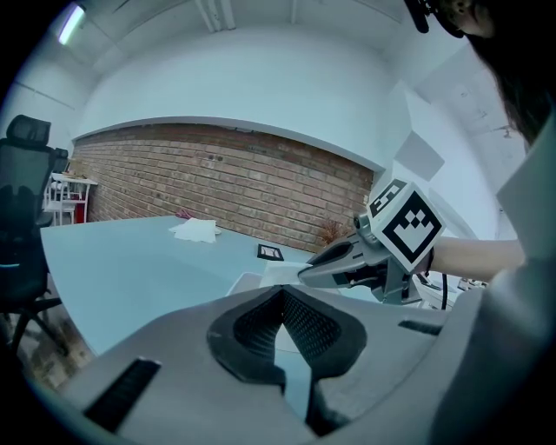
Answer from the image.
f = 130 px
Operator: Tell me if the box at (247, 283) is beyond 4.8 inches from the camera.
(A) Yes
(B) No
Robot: A
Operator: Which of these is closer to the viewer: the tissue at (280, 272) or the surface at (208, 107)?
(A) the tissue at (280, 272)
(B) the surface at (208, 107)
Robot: A
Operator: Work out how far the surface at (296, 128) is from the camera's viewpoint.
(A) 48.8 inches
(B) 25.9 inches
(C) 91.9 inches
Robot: B
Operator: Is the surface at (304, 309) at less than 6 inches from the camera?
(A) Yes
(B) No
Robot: A
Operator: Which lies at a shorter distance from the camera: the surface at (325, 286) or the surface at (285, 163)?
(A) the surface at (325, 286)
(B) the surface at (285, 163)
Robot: A
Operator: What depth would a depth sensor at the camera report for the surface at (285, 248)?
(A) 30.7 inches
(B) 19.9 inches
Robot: A
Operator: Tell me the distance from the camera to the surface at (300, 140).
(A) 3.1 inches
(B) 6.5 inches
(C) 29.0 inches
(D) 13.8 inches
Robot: C
